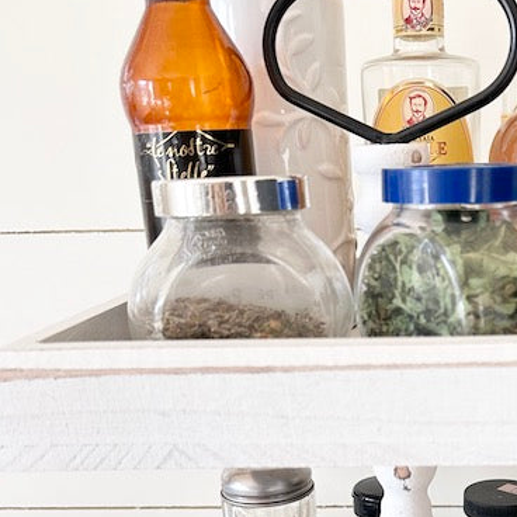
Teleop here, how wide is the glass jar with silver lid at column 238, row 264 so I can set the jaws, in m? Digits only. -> 0.082
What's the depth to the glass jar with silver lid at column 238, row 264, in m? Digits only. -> 0.505
